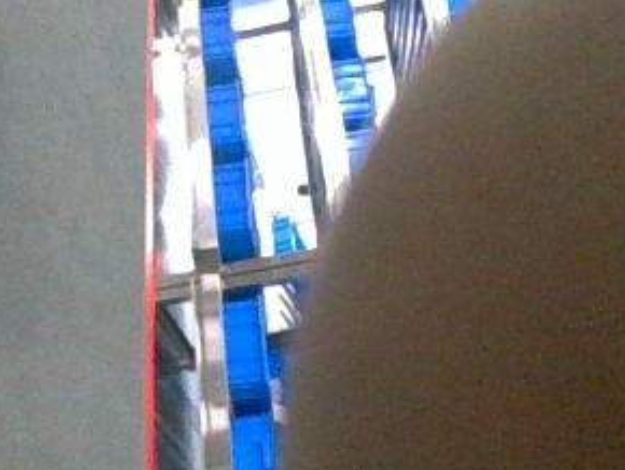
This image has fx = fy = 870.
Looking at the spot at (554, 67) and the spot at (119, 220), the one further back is the spot at (119, 220).
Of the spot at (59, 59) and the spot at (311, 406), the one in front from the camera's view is the spot at (311, 406).
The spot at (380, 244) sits 73mm from the camera.
